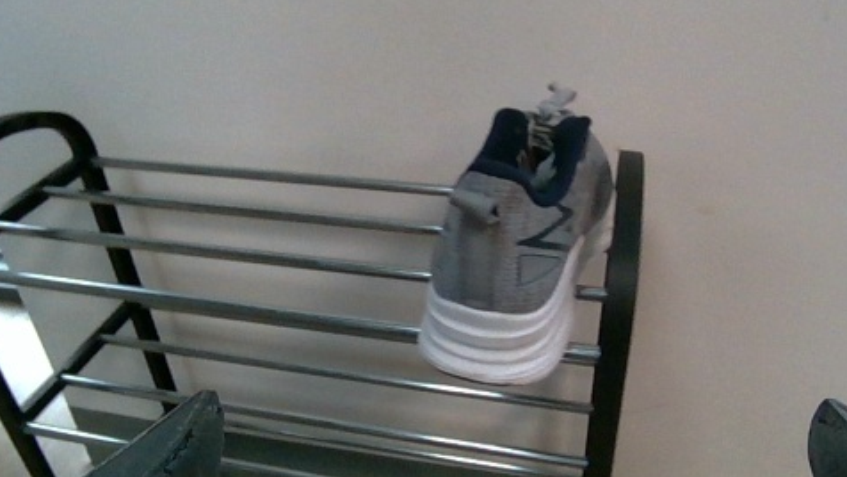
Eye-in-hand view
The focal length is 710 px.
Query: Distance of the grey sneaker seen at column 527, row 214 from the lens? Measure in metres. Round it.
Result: Its depth is about 0.38 metres.
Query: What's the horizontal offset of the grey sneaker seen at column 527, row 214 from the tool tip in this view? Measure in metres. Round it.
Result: 0.03 metres right to line up with the grey sneaker seen at column 527, row 214.
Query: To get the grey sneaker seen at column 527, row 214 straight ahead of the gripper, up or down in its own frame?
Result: In the tool frame, pointing straight at the grey sneaker seen at column 527, row 214 requires the gripper to move down.
